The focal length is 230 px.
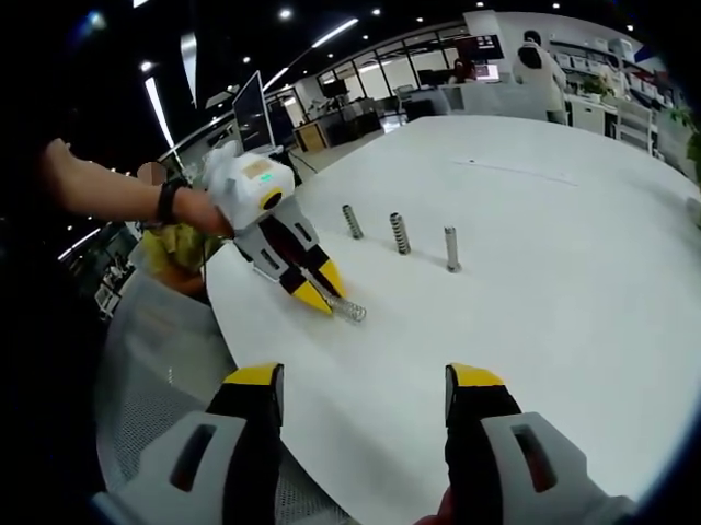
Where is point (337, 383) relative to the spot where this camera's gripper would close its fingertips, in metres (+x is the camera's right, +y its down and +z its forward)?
(-0.026, 0.052, 0.081)

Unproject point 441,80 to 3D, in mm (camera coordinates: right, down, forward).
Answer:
(1774, -4074, 3589)

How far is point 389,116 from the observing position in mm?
4557

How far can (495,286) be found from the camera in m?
0.221

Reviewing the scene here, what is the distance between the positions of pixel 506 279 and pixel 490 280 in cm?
2.0

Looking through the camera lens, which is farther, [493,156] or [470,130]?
[470,130]

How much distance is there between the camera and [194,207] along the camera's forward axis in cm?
21.4

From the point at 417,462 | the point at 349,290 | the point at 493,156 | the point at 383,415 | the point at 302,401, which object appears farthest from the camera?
the point at 493,156

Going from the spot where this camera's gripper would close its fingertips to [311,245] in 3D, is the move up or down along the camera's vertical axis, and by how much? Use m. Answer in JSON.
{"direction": "up", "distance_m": 0.086}

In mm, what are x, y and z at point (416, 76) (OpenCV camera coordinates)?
(1381, -4694, 4119)

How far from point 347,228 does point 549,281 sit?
32.4 centimetres

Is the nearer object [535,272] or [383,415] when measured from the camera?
[383,415]

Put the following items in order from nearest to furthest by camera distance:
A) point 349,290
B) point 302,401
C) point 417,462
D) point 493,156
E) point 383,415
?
1. point 417,462
2. point 383,415
3. point 302,401
4. point 349,290
5. point 493,156

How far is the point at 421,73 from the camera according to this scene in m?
3.665

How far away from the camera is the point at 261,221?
229 mm

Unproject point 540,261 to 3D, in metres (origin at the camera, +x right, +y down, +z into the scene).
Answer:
(0.215, -0.007, 0.216)

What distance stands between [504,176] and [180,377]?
0.655m

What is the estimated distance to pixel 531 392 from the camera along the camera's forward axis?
0.133 meters

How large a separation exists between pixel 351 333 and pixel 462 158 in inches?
19.06

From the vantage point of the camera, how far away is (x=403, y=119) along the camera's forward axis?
427.8 cm

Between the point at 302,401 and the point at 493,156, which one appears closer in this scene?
the point at 302,401

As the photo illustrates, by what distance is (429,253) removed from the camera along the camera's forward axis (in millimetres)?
291

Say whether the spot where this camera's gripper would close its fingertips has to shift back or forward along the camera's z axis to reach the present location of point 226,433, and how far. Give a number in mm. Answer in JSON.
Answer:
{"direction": "back", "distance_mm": 78}

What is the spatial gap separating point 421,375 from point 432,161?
0.498 meters

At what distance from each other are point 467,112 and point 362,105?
4.556 m

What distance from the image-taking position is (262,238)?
0.229 meters

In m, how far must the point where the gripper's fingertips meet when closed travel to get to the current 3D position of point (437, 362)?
0.095
